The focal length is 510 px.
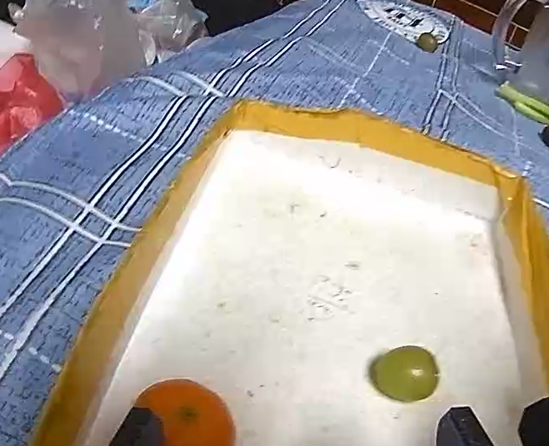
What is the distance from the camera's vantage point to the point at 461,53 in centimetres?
58.6

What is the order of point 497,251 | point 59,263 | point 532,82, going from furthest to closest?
point 532,82 → point 497,251 → point 59,263

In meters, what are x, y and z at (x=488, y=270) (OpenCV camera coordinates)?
(0.127, 0.027, 0.284)

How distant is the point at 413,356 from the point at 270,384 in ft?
0.20

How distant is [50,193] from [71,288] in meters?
0.07

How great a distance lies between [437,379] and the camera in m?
0.20

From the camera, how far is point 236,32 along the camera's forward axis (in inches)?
17.98

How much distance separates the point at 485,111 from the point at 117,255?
390 millimetres

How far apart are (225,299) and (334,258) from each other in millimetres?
66

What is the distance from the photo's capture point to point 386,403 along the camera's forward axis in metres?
0.20

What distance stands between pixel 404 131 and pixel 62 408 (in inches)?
9.43

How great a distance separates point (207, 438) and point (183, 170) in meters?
0.13

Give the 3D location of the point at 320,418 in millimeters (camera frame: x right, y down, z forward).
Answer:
(18, 77, 191)

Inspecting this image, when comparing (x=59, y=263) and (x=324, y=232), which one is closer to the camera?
(x=59, y=263)

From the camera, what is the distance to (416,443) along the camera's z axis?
0.19 metres

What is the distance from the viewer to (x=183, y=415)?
0.15m

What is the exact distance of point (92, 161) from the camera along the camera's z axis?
0.27 meters

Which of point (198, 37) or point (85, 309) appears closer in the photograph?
point (85, 309)

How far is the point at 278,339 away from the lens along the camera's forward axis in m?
0.22

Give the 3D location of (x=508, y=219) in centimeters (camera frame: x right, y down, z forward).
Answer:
(14.4, -0.5, 29.4)

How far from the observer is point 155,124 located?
0.31 meters

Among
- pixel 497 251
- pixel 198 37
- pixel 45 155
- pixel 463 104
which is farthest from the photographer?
pixel 198 37
